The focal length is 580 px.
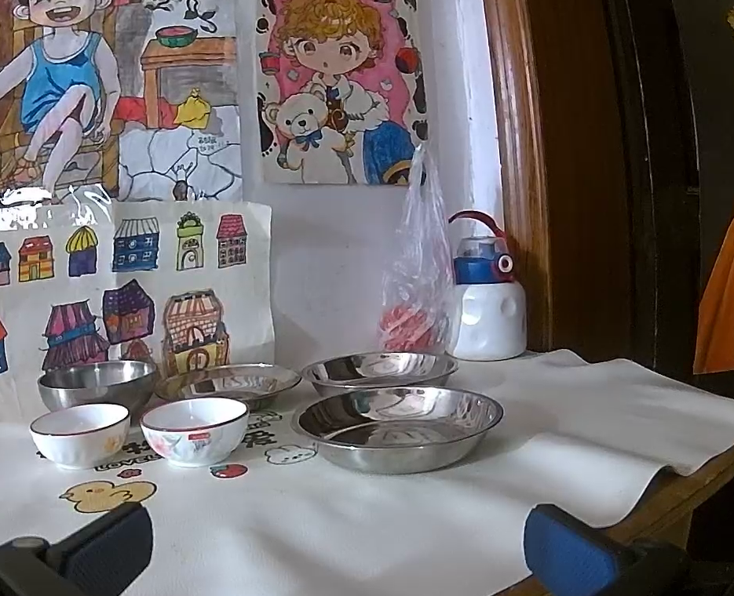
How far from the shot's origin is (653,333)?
89.6cm

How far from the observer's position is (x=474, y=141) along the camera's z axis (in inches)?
34.48

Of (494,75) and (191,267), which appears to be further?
(494,75)

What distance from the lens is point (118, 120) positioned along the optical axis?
1.979 ft

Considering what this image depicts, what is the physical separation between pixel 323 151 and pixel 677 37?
0.690 meters

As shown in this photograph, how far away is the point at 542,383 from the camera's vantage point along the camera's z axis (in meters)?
0.607

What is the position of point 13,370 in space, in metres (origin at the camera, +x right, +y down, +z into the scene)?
(-0.388, 0.070, 0.551)

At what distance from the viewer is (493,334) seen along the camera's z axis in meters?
0.734

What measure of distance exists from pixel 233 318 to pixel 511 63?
0.530 meters

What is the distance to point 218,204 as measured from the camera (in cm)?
67.7

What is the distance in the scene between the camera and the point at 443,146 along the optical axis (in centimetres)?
85.7

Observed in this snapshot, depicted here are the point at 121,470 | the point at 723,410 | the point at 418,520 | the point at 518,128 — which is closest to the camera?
the point at 418,520

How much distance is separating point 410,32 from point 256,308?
0.477 m

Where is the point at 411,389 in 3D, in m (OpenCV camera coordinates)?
(0.040, 0.081, 0.511)

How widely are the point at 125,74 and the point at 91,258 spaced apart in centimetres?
22.0

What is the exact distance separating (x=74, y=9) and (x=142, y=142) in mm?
191

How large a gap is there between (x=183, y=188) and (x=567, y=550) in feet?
2.075

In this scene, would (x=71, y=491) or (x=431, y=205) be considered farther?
(x=431, y=205)

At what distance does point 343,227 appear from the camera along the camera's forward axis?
0.772 metres

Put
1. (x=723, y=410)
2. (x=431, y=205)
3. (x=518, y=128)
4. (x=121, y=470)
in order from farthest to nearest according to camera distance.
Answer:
1. (x=518, y=128)
2. (x=431, y=205)
3. (x=723, y=410)
4. (x=121, y=470)

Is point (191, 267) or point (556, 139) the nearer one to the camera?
point (191, 267)

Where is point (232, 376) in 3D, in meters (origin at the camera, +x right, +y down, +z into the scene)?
(-0.156, 0.089, 0.657)

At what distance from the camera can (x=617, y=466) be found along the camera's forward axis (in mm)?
357
